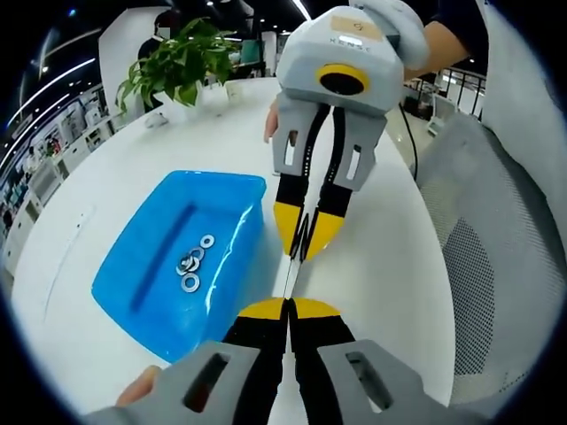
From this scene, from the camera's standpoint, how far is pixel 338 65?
62 mm

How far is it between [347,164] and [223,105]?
64.4cm

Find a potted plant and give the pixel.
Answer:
(177,62)

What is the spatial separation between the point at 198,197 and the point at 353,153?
0.585 ft

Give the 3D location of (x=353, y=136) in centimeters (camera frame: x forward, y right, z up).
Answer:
(12.4, 4.8, 5.7)

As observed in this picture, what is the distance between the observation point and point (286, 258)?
0.576 ft

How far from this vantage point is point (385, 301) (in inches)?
5.57

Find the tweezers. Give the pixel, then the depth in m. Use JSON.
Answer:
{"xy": [293, 276], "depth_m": 0.160}

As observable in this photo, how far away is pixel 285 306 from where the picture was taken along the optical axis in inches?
4.17

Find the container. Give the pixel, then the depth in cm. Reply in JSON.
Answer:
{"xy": [151, 293], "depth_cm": 13.6}

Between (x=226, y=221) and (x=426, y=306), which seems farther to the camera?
(x=226, y=221)

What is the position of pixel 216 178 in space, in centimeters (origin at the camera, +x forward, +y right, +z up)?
(18.3, -7.3, 3.7)

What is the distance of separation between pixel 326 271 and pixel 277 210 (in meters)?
0.07

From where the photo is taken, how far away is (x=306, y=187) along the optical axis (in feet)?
0.47

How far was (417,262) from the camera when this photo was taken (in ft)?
0.55

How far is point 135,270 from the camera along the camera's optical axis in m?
0.14

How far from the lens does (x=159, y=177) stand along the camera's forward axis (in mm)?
274

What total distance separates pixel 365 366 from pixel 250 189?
16.9 cm

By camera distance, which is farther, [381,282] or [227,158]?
[227,158]

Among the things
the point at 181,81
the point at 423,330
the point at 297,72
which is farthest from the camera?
the point at 181,81
